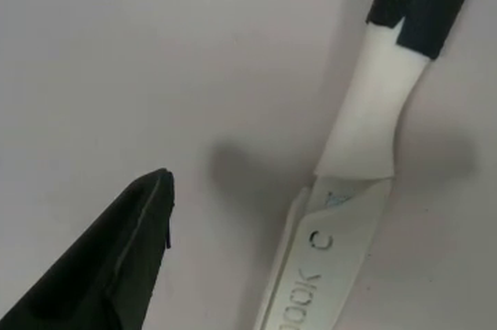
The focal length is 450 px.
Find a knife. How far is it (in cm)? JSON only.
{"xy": [335, 212], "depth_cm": 14.7}
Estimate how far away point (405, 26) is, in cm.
12.7
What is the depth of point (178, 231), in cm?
15.7
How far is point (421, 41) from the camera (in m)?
0.129
